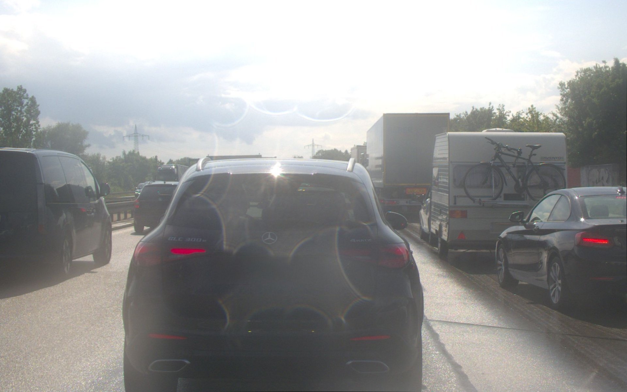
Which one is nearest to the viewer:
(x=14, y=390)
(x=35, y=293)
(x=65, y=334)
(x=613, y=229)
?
(x=14, y=390)

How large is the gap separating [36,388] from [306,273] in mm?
2856

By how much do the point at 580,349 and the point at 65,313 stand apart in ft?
18.9

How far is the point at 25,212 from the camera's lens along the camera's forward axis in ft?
50.8

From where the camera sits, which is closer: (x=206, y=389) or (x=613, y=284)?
(x=206, y=389)

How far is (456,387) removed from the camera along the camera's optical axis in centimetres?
831

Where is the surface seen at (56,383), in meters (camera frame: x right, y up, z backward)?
(-1.90, -1.42, -8.34)

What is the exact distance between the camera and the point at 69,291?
15.4m

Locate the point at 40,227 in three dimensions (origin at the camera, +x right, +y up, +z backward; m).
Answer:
(-3.72, -0.49, -15.35)

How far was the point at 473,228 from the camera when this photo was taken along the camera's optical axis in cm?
1973

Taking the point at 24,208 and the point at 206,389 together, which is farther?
the point at 24,208

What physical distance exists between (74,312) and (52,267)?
10.2 ft

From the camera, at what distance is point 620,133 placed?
64.9m

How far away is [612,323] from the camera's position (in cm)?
1217

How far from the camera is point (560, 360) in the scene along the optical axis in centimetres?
968

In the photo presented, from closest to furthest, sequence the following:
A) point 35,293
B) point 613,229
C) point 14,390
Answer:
point 14,390 → point 613,229 → point 35,293

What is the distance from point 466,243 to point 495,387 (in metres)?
11.5

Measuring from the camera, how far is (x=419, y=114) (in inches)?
1683

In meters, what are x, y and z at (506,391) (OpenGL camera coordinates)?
(1.41, -1.43, -8.10)

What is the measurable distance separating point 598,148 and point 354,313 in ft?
212

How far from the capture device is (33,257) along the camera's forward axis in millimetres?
15561

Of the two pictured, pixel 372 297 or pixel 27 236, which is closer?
pixel 372 297

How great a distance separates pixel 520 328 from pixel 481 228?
316 inches
